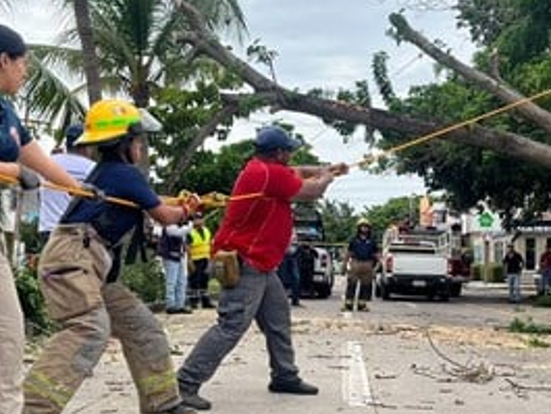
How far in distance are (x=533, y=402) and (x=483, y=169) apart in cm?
2148

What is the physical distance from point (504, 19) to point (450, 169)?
412 centimetres

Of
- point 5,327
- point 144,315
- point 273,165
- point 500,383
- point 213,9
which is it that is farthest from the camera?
point 213,9

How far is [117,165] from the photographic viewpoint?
6.30m

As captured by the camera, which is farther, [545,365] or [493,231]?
[493,231]

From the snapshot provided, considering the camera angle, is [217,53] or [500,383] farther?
[217,53]

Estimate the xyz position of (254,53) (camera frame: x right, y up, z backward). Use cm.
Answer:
(-30, 219, -1673)

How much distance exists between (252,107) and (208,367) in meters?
8.88

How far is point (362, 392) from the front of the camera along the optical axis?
865cm

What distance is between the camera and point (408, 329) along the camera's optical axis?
1591 cm

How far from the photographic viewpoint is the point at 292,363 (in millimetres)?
8428

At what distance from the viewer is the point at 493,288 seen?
49.7 m

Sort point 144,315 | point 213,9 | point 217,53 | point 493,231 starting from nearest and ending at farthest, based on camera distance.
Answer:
point 144,315 < point 217,53 < point 213,9 < point 493,231

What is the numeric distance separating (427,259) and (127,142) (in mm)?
24221

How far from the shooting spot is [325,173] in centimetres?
783

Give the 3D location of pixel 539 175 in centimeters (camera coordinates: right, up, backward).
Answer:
(666, 78, -2946)

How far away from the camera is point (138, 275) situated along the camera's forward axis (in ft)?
63.2

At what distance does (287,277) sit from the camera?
23.9 meters

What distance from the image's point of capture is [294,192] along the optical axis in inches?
304

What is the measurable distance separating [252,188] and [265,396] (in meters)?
1.56

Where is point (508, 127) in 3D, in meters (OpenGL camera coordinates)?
(3.65, 1.24, -18.35)

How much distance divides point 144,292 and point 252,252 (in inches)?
466

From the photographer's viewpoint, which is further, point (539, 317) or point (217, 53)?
point (539, 317)
